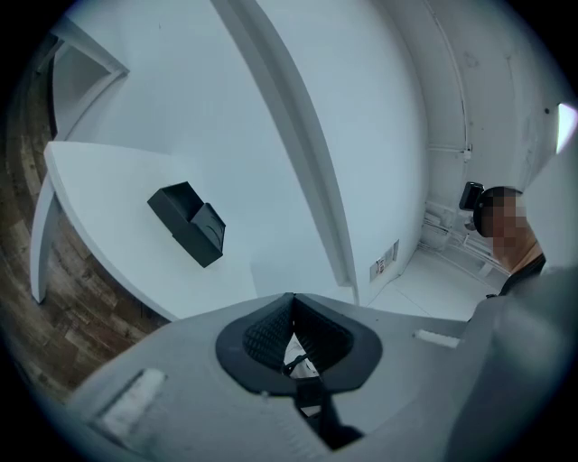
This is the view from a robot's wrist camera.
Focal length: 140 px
the spot at pixel (336,294) depth estimate (inches) = 58.2
closer one (the spot at pixel (318,307), the spot at pixel (214,298)) = spot at pixel (318,307)
sensor-to-spot at pixel (342,253) distance (inches) = 47.5
